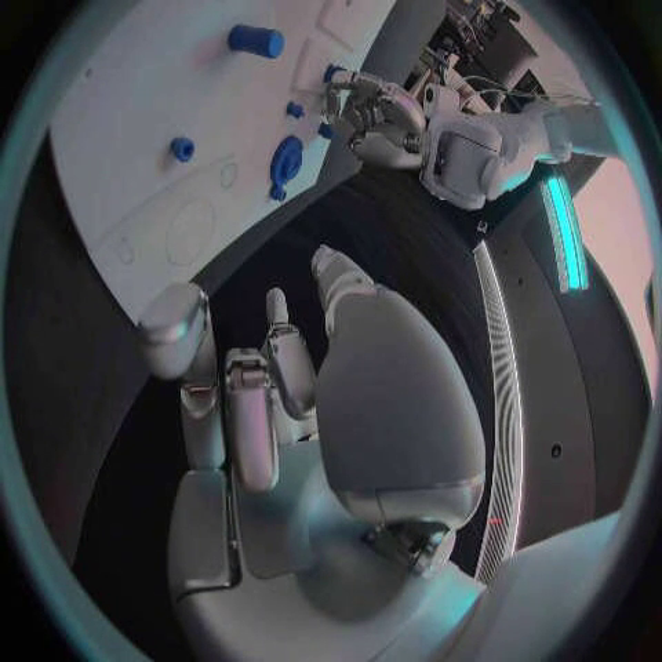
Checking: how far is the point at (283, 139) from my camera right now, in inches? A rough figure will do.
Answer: 7 inches
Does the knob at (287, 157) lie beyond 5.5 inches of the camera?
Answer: yes
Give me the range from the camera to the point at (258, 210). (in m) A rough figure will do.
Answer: 0.25 meters
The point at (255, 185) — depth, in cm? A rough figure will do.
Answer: 20 centimeters
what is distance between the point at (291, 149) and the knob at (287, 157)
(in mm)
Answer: 11 millimeters
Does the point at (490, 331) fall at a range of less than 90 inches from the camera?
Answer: yes
